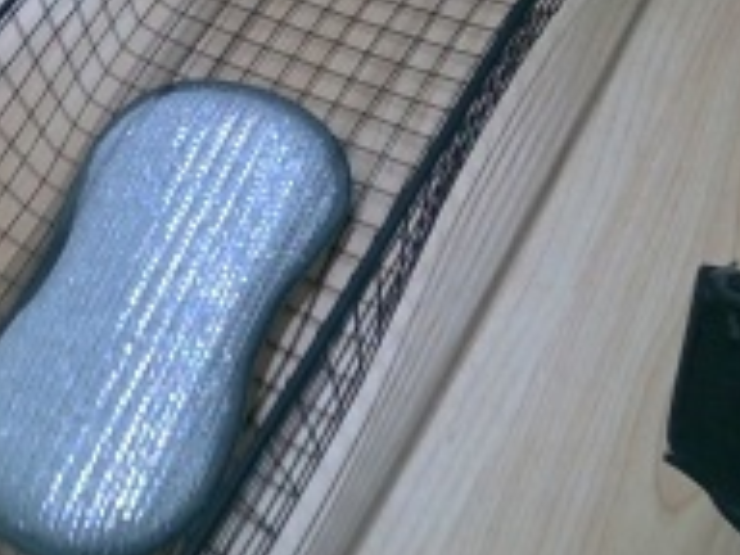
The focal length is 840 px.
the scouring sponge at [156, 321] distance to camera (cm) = 26
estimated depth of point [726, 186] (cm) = 29
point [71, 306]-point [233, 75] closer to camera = point [71, 306]
